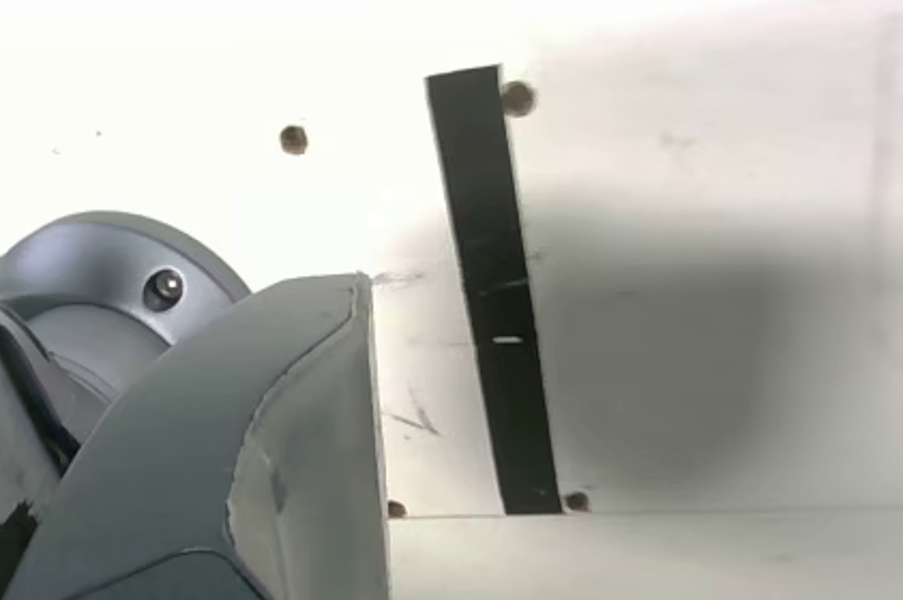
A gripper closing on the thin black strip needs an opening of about 19 millimetres.
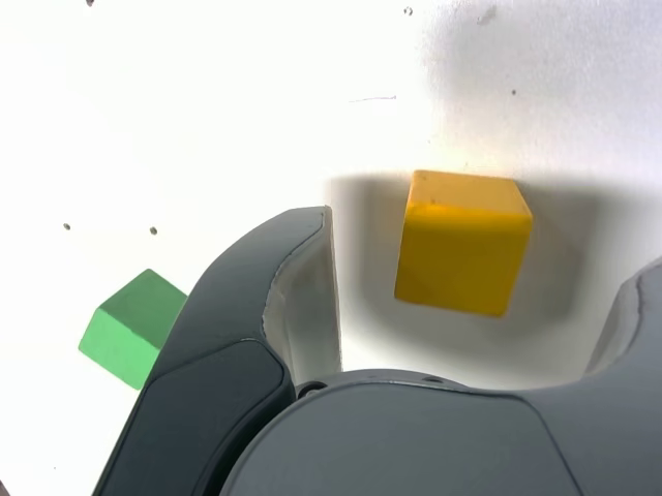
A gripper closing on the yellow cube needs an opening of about 40 millimetres.
